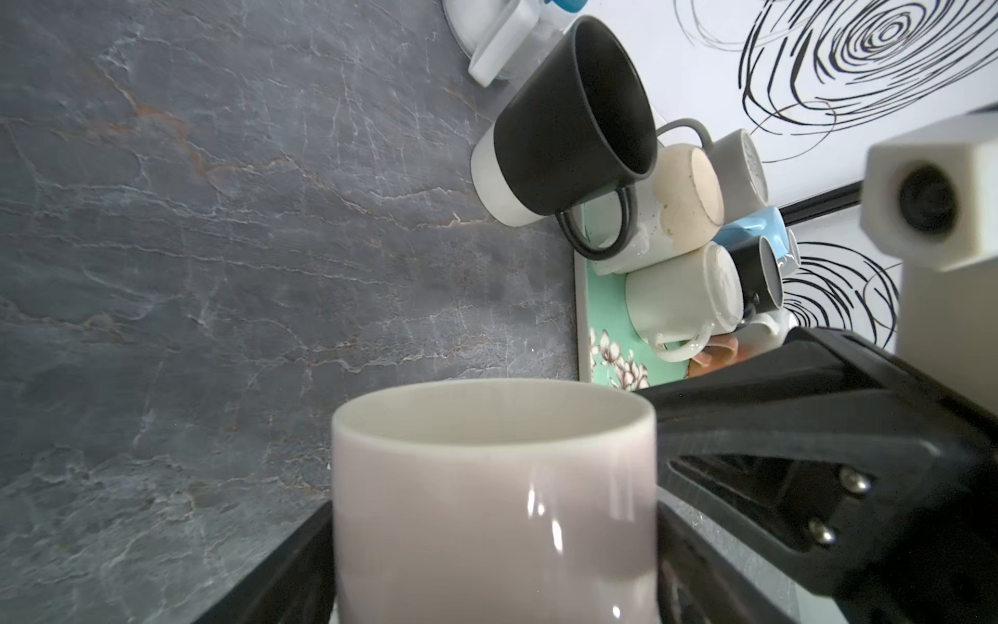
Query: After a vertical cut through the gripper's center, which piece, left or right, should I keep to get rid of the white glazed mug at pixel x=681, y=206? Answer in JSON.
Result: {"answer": "left"}
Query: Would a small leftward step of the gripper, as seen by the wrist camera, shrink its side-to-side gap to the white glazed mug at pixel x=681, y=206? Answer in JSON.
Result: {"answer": "no"}
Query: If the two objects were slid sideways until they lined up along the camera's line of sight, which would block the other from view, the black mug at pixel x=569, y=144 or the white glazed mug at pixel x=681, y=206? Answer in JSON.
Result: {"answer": "the black mug"}
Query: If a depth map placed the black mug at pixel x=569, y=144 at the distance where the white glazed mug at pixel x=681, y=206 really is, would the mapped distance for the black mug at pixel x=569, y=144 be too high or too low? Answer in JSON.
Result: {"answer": "too high"}
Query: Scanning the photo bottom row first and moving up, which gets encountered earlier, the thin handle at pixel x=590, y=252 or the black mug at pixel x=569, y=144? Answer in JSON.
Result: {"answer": "the thin handle"}
